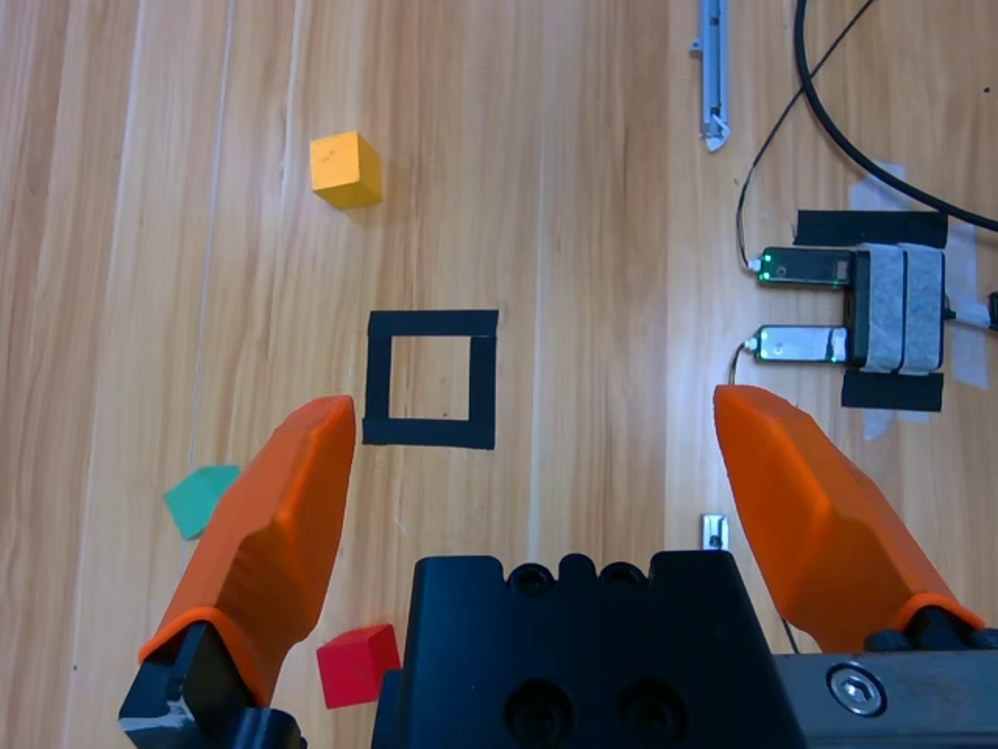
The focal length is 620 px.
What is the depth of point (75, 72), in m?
0.578
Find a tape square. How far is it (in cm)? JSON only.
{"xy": [431, 429], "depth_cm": 45.3}
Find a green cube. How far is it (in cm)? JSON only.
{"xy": [200, 500], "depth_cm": 44.7}
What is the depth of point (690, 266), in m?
0.421
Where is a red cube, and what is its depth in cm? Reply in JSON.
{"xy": [356, 663], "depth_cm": 40.2}
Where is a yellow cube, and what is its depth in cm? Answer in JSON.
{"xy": [346, 169], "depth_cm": 45.0}
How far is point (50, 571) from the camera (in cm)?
52.2
